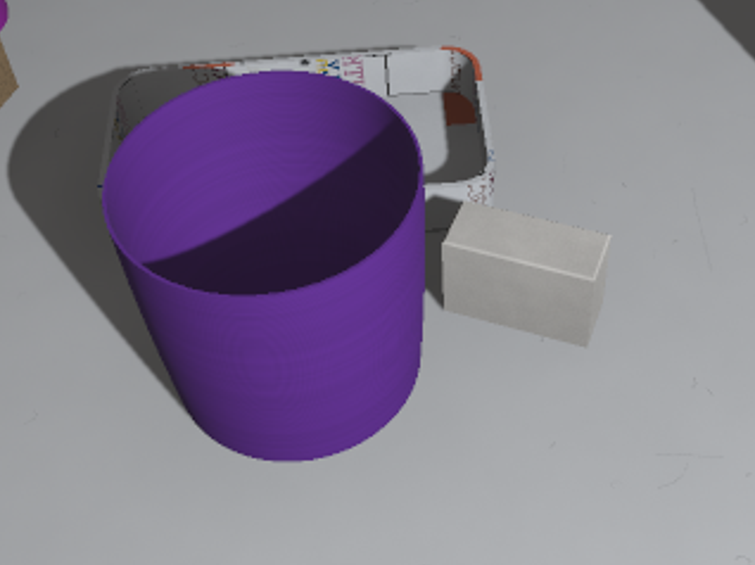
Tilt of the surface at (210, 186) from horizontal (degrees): 88
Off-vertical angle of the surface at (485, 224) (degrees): 90
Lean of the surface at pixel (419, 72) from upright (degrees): 0
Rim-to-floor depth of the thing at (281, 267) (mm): 86
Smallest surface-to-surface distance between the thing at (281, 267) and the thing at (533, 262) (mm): 9
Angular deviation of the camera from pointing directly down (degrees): 40
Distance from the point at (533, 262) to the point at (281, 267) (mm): 100
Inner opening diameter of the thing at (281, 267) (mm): 91
